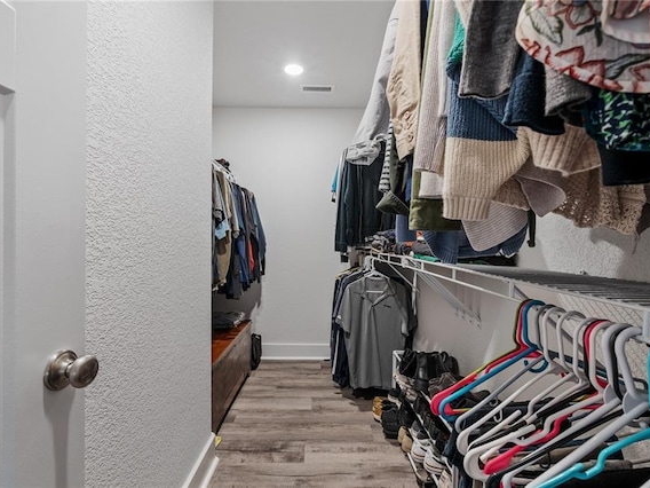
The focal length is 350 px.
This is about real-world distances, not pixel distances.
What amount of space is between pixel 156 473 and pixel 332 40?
244 cm

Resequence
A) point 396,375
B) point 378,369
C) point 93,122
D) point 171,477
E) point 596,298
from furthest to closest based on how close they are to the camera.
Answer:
point 378,369, point 396,375, point 171,477, point 93,122, point 596,298

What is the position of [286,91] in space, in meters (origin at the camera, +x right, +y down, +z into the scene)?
(-0.34, -1.33, 2.99)

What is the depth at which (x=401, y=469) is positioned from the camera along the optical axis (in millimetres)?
1691

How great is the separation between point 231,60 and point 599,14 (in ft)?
8.48

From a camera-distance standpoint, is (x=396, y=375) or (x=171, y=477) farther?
(x=396, y=375)

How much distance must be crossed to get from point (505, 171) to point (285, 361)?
305cm

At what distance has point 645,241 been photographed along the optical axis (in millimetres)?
868

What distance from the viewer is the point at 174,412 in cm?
122

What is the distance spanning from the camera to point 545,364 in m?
0.80

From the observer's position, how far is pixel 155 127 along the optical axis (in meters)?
1.07

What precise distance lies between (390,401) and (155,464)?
1.48 metres

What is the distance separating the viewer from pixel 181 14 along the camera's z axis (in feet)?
4.13

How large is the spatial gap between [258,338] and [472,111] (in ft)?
9.64

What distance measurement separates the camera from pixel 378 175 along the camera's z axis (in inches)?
92.5

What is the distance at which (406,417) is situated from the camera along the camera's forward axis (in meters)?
1.84

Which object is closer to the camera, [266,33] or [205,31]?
[205,31]

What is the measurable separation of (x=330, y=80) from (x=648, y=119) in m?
2.74

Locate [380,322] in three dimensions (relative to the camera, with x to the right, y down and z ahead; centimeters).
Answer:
(39, 56, 246)

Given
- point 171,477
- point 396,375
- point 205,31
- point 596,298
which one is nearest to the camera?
point 596,298

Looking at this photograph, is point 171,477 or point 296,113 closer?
point 171,477

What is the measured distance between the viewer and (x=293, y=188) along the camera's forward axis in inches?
133

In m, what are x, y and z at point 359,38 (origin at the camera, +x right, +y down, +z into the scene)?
(0.22, -1.32, 2.23)
